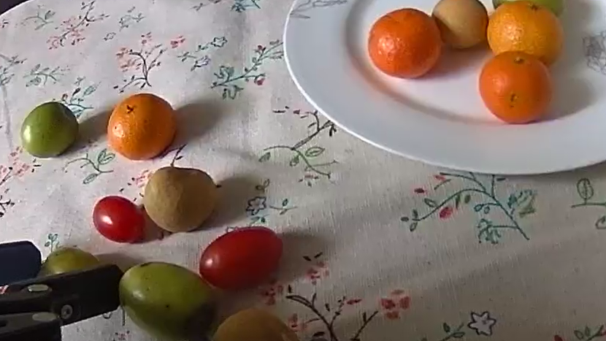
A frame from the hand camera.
If the robot shifts sideways to the camera's left, does it go away from or toward the green fruit located at [167, 300]?
=> Toward.
For someone facing the lens head-on, which arm, left or right, could reach the green fruit located at [167, 300] without crossing their body?
=> Right.
